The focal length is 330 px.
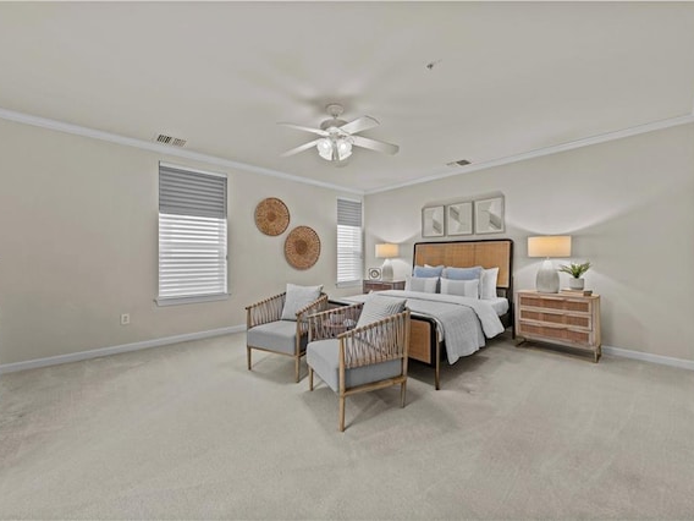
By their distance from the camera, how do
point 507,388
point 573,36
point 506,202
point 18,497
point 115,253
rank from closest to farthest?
point 18,497
point 573,36
point 507,388
point 115,253
point 506,202

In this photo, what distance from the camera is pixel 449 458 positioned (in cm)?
203

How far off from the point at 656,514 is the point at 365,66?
314cm

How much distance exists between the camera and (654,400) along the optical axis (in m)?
2.88

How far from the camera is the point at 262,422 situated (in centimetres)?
243

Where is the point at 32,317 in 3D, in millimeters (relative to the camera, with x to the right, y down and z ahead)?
(-3343, 604, 3355)

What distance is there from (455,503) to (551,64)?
303 cm

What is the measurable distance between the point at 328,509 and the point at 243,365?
7.47 ft

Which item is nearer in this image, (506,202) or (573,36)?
(573,36)

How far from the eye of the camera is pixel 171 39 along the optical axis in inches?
85.8

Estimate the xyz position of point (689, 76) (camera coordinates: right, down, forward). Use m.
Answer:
(2.79, -1.50, 2.80)

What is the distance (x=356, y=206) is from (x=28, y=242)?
17.0 feet

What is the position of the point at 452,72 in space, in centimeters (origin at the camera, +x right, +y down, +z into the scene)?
(83, -149, 265)

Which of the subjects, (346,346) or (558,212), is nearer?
(346,346)

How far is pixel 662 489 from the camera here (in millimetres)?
1807

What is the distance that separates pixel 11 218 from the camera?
3249mm

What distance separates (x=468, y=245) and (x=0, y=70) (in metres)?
5.67

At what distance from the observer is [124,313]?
3.98 meters

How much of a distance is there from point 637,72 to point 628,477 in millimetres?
2936

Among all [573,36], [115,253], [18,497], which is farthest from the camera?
[115,253]

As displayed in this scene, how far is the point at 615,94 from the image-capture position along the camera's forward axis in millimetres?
3087

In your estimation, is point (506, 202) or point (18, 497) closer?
point (18, 497)

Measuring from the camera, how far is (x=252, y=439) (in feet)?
7.23
